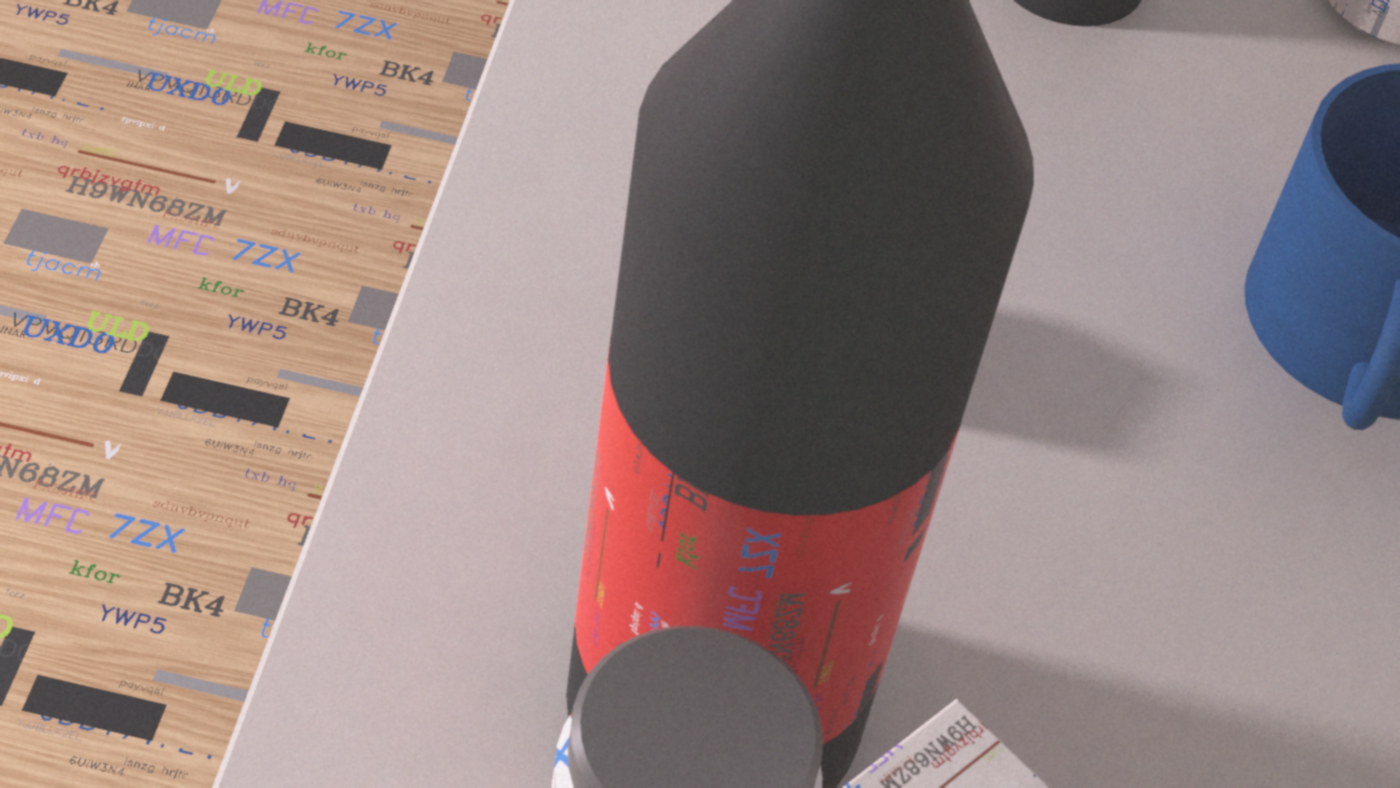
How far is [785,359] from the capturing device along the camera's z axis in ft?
1.699

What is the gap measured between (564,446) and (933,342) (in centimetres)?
25.8

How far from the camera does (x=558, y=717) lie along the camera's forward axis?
27.52 inches

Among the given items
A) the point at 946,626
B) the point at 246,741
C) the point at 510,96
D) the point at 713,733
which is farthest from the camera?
the point at 510,96

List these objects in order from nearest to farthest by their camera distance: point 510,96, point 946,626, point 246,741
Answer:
point 246,741 → point 946,626 → point 510,96

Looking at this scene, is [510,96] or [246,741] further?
[510,96]

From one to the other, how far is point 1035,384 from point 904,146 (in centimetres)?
32.0

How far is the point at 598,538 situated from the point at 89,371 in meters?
0.980

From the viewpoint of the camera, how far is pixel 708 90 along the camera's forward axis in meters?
0.502

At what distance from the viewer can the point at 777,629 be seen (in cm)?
59.9

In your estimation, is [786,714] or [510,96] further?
[510,96]

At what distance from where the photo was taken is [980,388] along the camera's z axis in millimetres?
794

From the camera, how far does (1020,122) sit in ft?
1.736

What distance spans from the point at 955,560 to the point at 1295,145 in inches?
9.45

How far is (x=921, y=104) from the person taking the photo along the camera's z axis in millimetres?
487

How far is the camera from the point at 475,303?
793mm

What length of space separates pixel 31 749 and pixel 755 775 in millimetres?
915

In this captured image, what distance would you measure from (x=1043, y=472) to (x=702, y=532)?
0.754 ft

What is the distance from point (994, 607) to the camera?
740mm

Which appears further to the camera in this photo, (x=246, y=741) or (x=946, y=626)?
(x=946, y=626)

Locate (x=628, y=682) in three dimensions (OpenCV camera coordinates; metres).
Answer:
(-0.016, 0.066, 0.550)

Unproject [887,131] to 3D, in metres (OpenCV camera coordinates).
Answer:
(0.038, -0.053, 0.487)

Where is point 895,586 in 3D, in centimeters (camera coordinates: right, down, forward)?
(5.0, 4.9, 61.1)
